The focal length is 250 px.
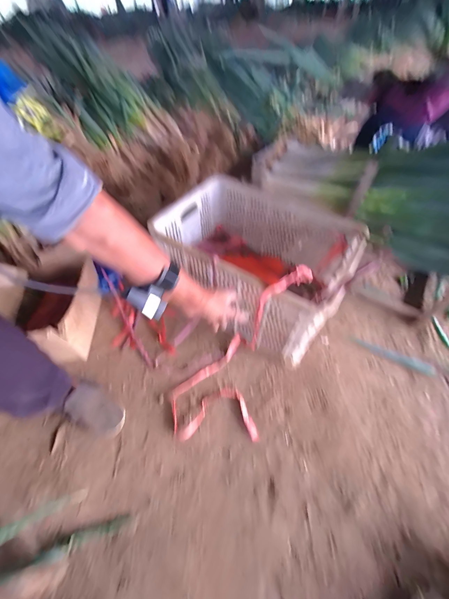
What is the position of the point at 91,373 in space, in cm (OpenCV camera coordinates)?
(-40.4, 22.3, 75.9)

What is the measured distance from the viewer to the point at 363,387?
752 millimetres

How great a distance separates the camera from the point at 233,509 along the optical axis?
56.6 cm

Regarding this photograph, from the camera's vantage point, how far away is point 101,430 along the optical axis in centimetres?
63.4

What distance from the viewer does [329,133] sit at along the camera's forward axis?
1939 mm

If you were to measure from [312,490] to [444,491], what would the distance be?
320 mm

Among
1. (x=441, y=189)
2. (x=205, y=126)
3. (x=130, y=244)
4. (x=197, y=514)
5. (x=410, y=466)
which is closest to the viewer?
(x=130, y=244)

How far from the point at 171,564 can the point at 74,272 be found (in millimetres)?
830

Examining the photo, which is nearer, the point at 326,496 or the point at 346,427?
the point at 326,496

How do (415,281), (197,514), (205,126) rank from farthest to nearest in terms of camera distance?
(205,126), (415,281), (197,514)

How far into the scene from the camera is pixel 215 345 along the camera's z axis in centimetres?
81.0

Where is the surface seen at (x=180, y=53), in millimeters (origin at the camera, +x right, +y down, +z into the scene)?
(-307, -1701, 1731)

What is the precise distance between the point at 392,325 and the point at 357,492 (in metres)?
0.554

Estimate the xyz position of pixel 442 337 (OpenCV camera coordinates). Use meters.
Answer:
(0.730, 0.128, 0.838)

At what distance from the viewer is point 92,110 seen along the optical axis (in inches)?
53.61

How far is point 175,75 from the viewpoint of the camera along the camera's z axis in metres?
1.803

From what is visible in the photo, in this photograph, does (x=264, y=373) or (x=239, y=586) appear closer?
(x=239, y=586)

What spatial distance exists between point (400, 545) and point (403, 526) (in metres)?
0.035

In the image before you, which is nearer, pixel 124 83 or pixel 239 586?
pixel 239 586

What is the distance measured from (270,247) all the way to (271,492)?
0.753 m

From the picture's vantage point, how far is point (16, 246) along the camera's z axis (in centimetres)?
92.0

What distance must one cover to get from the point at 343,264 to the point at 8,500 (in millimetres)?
1054

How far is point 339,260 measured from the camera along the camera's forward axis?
824 millimetres
